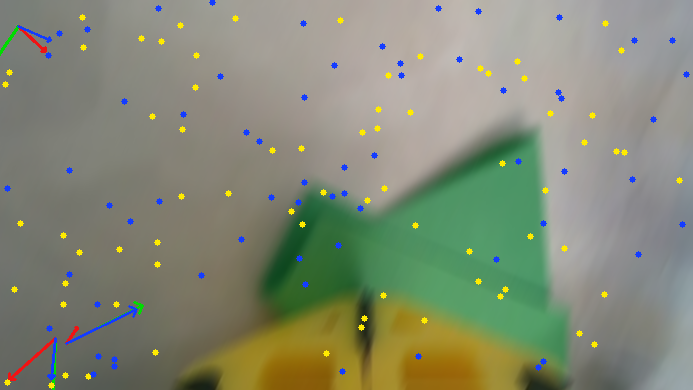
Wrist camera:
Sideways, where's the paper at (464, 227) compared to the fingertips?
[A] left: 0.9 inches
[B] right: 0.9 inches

[B]

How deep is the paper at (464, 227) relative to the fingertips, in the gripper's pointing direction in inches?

0.9 inches

